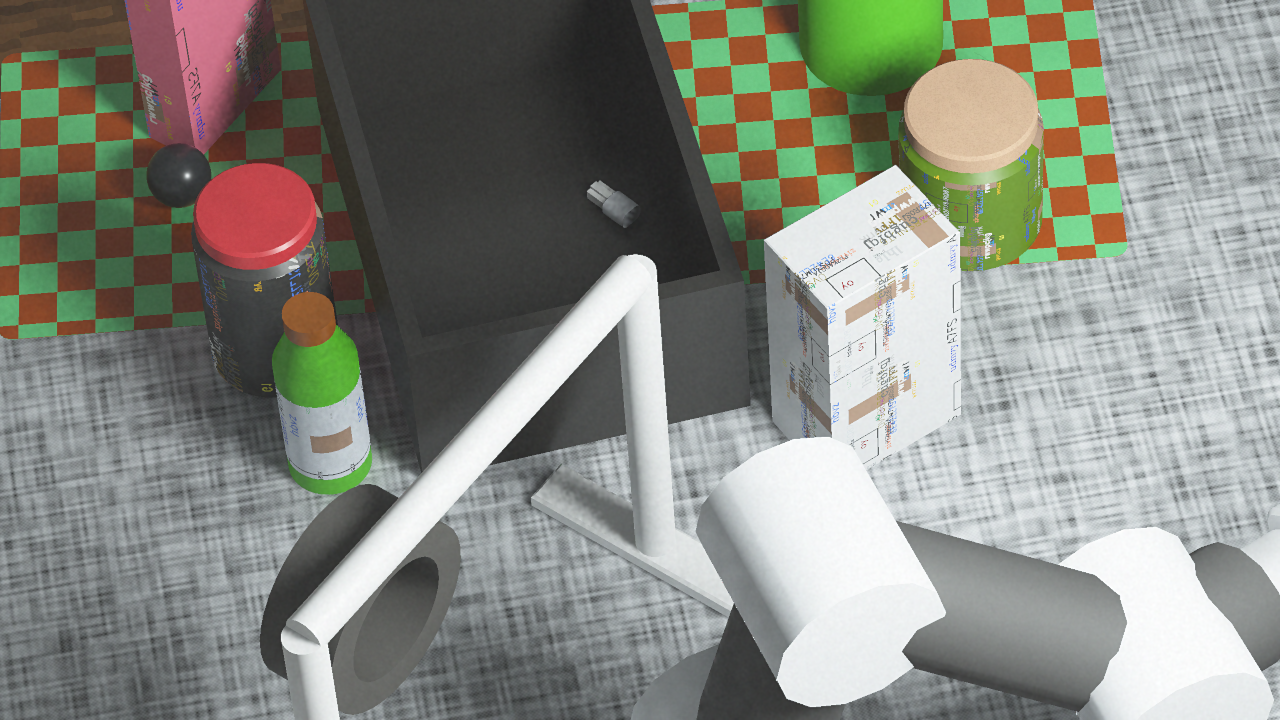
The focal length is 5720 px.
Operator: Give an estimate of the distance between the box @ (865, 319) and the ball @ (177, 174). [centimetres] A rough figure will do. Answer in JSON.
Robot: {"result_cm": 48}
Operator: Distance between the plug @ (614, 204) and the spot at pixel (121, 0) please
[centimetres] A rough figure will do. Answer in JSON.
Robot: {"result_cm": 128}
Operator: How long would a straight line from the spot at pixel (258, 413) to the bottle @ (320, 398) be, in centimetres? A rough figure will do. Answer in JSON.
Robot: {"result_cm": 12}
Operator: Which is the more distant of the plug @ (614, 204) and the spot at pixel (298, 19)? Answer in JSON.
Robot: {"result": "spot at pixel (298, 19)"}
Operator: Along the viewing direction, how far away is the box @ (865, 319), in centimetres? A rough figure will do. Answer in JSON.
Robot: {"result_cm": 326}
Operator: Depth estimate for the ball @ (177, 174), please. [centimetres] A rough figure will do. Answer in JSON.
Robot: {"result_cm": 349}
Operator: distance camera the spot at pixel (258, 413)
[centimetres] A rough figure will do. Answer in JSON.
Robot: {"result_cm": 342}
